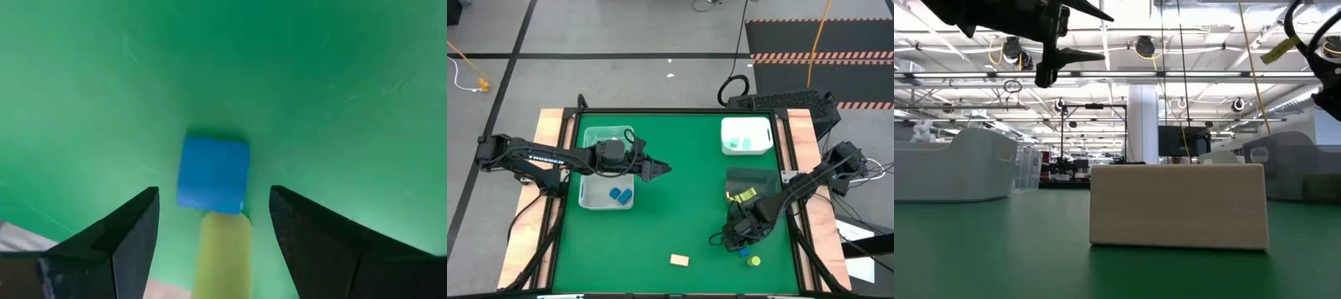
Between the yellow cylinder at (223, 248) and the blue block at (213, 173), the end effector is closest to the blue block.
